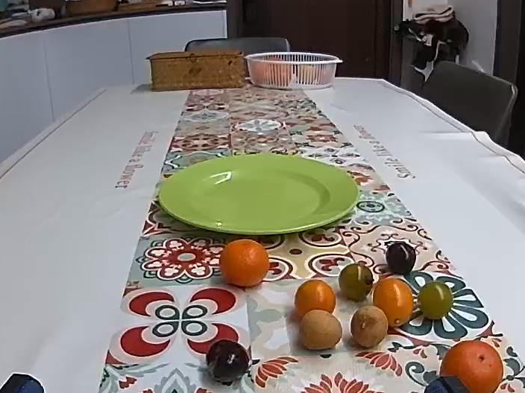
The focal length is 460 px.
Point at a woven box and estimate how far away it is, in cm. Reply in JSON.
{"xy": [221, 66], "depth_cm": 115.9}
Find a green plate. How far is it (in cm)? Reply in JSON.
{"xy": [258, 194], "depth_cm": 52.5}
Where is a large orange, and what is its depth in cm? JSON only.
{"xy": [473, 362], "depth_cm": 23.9}
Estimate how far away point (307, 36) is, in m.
2.420
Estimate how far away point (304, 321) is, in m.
0.300
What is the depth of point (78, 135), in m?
0.832
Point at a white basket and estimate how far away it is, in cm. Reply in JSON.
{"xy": [270, 70], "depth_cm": 115.5}
